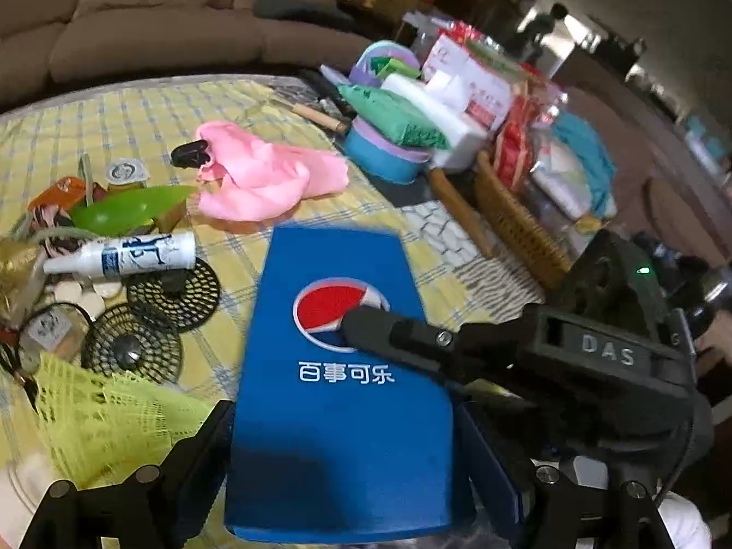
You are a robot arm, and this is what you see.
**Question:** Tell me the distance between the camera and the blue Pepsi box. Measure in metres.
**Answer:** 0.10 meters

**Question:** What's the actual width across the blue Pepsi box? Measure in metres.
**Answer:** 0.07 meters

